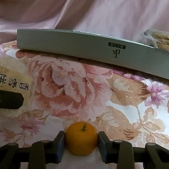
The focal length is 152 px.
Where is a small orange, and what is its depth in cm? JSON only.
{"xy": [81, 138], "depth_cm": 12.7}
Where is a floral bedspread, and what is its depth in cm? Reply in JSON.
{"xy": [141, 110], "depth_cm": 20.0}
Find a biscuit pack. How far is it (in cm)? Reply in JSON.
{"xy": [166, 41], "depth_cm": 15.4}
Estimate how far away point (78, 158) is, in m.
0.137
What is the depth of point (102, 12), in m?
0.441
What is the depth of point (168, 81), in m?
0.189
